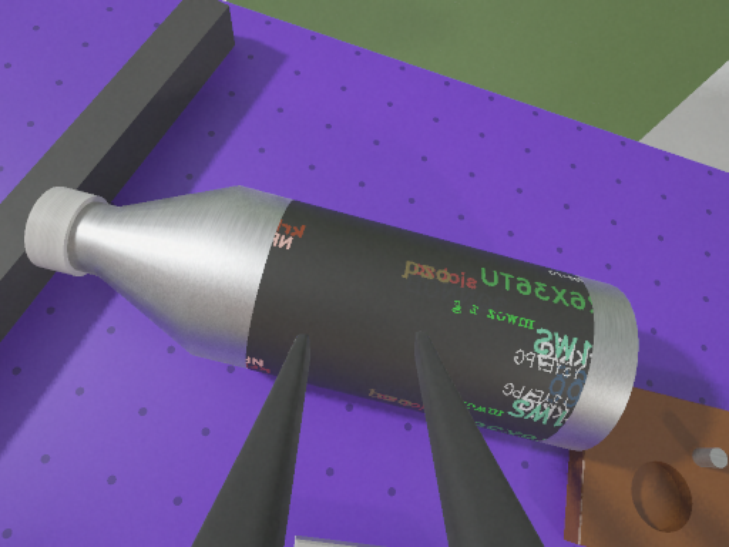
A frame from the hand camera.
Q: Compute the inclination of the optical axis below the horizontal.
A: 69 degrees
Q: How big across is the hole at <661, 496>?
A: 2.6 cm
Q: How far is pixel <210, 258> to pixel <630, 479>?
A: 18.0 cm
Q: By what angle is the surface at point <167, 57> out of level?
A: 0 degrees
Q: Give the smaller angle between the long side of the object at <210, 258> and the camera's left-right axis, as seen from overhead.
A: 13 degrees
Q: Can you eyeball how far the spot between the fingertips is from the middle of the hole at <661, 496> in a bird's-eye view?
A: 13.5 cm
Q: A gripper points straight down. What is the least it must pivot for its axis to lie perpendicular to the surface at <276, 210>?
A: 33 degrees
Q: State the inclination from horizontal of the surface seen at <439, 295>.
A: 1 degree
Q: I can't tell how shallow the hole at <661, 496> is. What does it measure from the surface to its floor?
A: 0.7 cm
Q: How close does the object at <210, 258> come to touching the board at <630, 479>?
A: 1.4 cm
